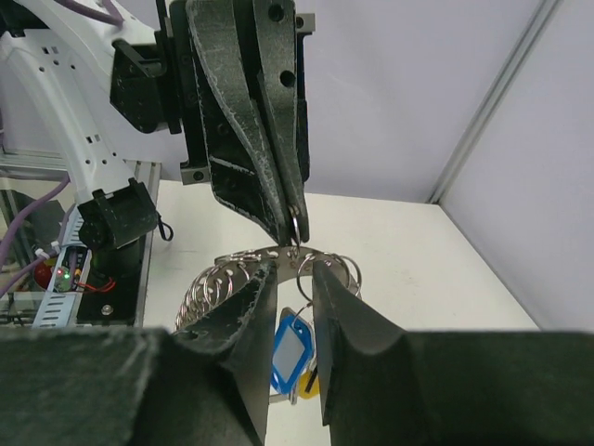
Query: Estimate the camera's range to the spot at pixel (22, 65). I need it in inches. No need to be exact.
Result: 15 in
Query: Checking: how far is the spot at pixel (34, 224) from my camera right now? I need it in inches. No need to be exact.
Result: 26 in
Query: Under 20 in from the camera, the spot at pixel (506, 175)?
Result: No
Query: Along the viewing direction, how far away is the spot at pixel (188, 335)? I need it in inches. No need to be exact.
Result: 3 in
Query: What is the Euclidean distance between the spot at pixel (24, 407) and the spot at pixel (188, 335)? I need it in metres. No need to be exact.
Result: 0.04 m
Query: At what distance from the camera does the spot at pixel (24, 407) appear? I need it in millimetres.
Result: 30 mm
